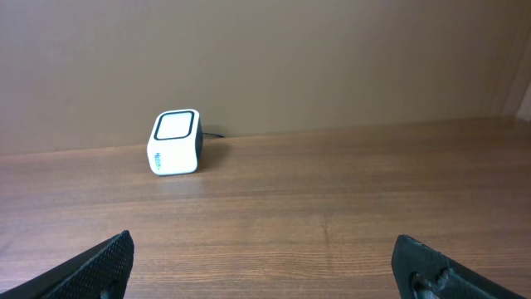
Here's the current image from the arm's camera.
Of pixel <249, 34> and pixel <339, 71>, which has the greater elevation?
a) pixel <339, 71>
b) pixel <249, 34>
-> b)
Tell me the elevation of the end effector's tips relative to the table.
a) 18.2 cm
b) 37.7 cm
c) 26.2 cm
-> a)
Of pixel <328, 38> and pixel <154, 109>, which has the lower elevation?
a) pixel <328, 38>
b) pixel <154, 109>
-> b)
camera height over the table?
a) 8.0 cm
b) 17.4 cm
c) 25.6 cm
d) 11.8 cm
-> c)
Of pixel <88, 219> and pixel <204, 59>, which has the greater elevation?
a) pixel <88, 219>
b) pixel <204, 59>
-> b)
